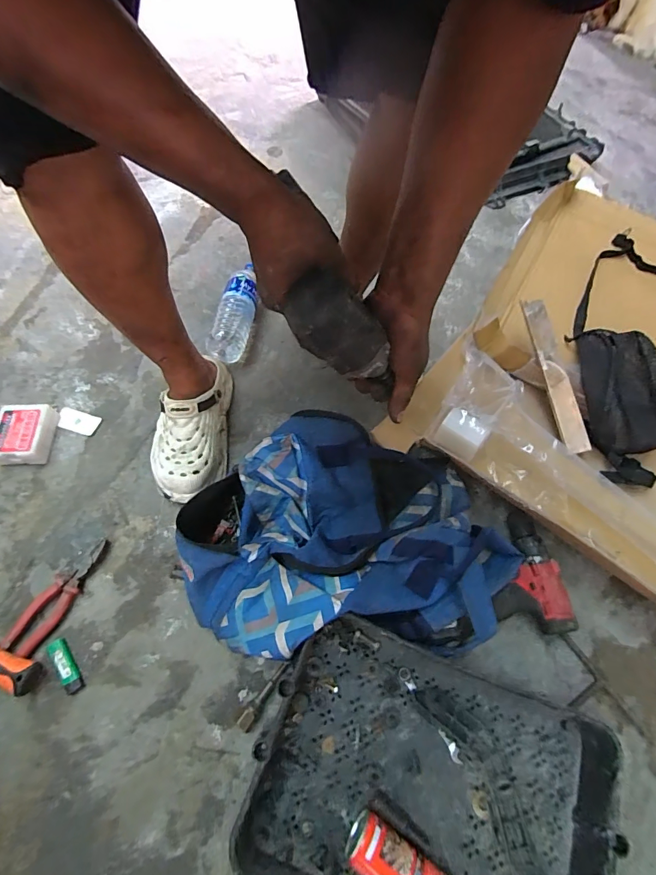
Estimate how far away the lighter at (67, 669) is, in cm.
60.3
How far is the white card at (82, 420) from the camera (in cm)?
78.5
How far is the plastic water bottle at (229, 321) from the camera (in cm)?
88.6
